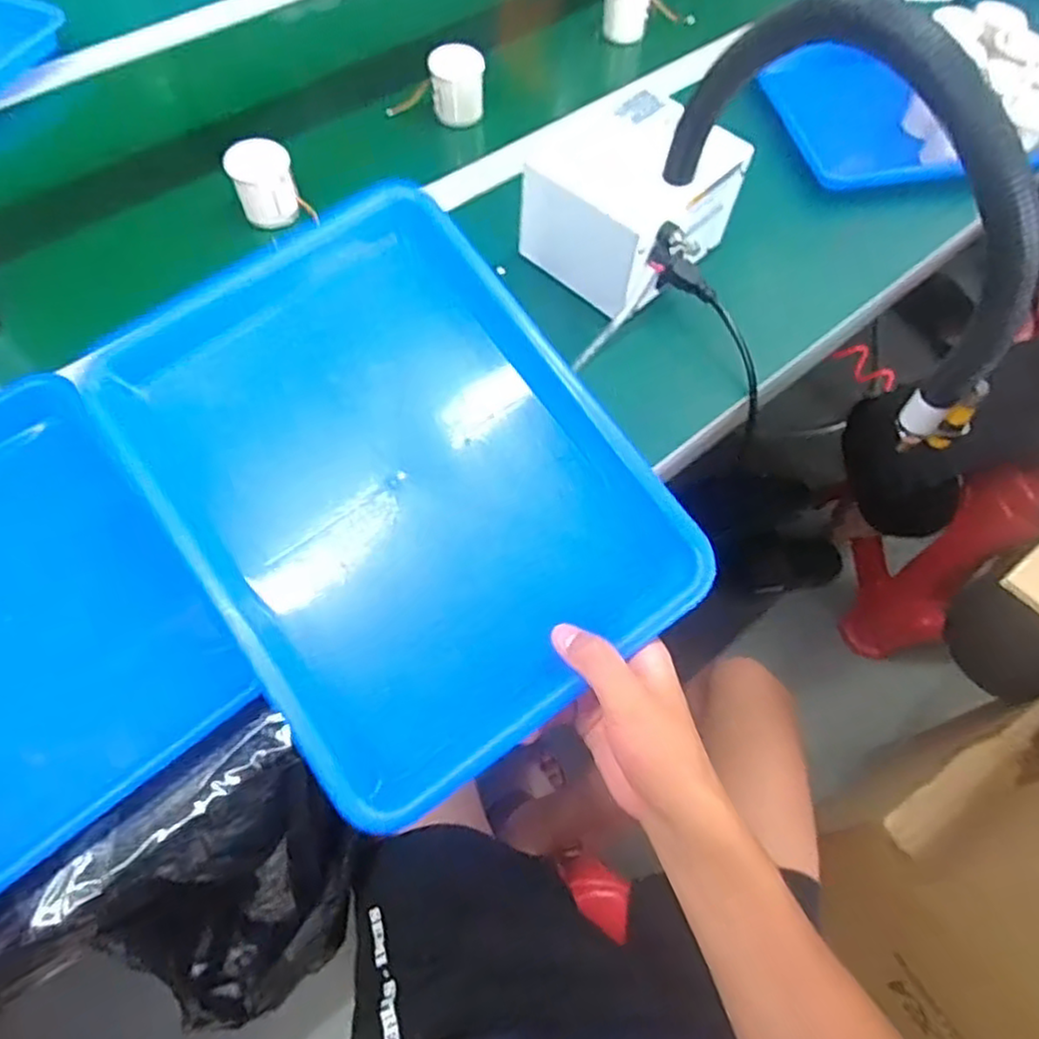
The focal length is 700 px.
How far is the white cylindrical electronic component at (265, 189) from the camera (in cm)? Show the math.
Edges: (262, 138), (262, 230)
True size: about 8.9 cm
Size in pixels = 230 - 138 = 92 px
Distance = focal length * true size / size in pixels = 700 * 8.9 / 92 = 67.7 cm
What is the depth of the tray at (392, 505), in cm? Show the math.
Edges: (220, 276), (552, 718)
True size: about 34.6 cm
Size in pixels = sqrt((552 - 220)^2 + (718 - 276)^2) = 553 px
Distance = focal length * true size / size in pixels = 700 * 34.6 / 553 = 43.8 cm
